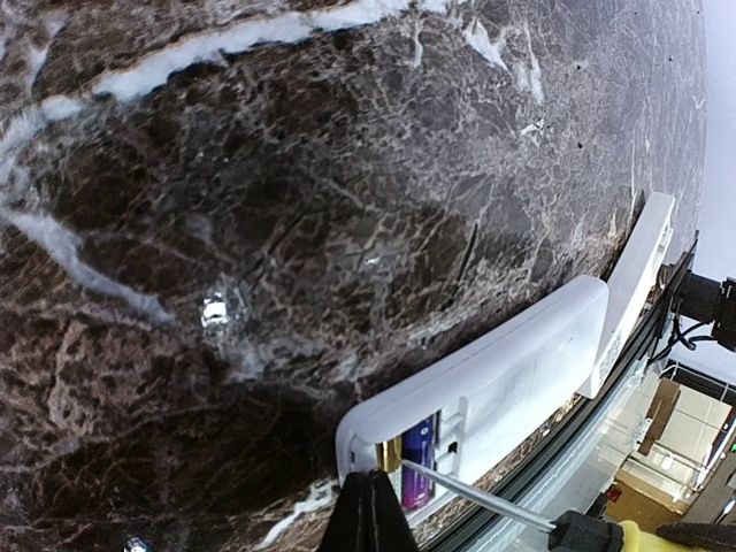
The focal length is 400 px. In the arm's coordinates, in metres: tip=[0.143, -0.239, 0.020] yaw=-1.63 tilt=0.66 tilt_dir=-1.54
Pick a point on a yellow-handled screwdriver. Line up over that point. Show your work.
Yellow-handled screwdriver: at (576, 531)
Going straight down, the gripper lands at: (339, 459)
Error right in the picture ≈ 0.030 m
Error up in the picture ≈ -0.005 m
Picture right, in the arm's axes = (cos(yaw), sin(yaw)) = (cos(-1.63), sin(-1.63)) = (-0.059, -0.998)
Picture up, in the arm's axes = (-sin(yaw), cos(yaw)) = (0.998, -0.059)
Move = error right × picture right + error up × picture up = 0.030 × (-0.059, -0.998) + (-0.005) × (0.998, -0.059) = (-0.007, -0.030) m
New position = tip + move = (0.143, -0.239) + (-0.007, -0.030) = (0.136, -0.269) m
Length of the move = √((-0.007)² + (-0.030)²) = 0.031 m
Lined up before moving (within 0.02 m)? 0.031 ≥ 0.02, so no
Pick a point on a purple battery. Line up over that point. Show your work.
Purple battery: at (418, 442)
Going straight down, the gripper lands at: (339, 459)
Error right in the picture ≈ 0.016 m
Error up in the picture ≈ 0.008 m
Picture right, in the arm's axes = (cos(yaw), sin(yaw)) = (cos(-1.63), sin(-1.63)) = (-0.059, -0.998)
Picture up, in the arm's axes = (-sin(yaw), cos(yaw)) = (0.998, -0.059)
Move = error right × picture right + error up × picture up = 0.016 × (-0.059, -0.998) + 0.008 × (0.998, -0.059) = (0.007, -0.016) m
New position = tip + move = (0.143, -0.239) + (0.007, -0.016) = (0.150, -0.255) m
Length of the move = √(0.007² + (-0.016)²) = 0.017 m
Lined up before moving (within 0.02 m)? 0.017 < 0.02, so yes
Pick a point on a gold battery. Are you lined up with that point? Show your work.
Gold battery: at (389, 449)
Going straight down, the gripper lands at: (339, 459)
Error right in the picture ≈ 0.005 m
Error up in the picture ≈ 0.012 m
Picture right, in the arm's axes = (cos(yaw), sin(yaw)) = (cos(-1.63), sin(-1.63)) = (-0.059, -0.998)
Picture up, in the arm's axes = (-sin(yaw), cos(yaw)) = (0.998, -0.059)
Move = error right × picture right + error up × picture up = 0.005 × (-0.059, -0.998) + 0.012 × (0.998, -0.059) = (0.012, -0.006) m
New position = tip + move = (0.143, -0.239) + (0.012, -0.006) = (0.155, -0.245) m
Length of the move = √(0.012² + (-0.006)²) = 0.013 m
Lined up (within 0.02 m)? 0.013 < 0.02, so yes
